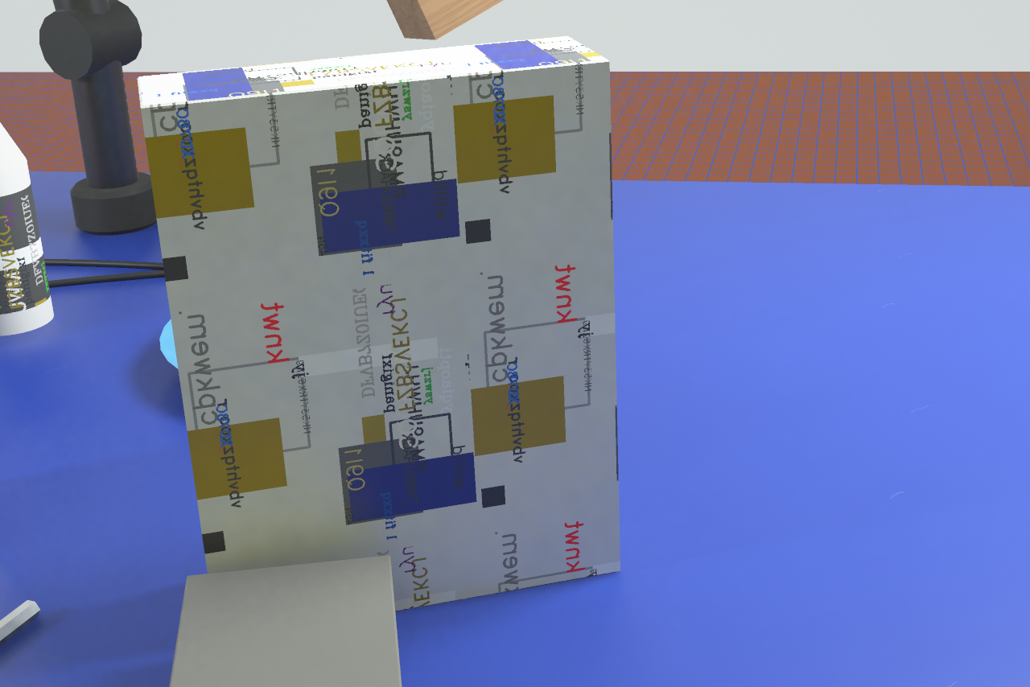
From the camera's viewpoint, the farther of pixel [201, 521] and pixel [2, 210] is pixel [2, 210].
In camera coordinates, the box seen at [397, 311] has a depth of 59.1 cm.
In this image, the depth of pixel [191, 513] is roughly 73.3 cm.
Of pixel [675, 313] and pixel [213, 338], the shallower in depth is pixel [213, 338].
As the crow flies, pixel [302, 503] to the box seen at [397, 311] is 9.1 cm.
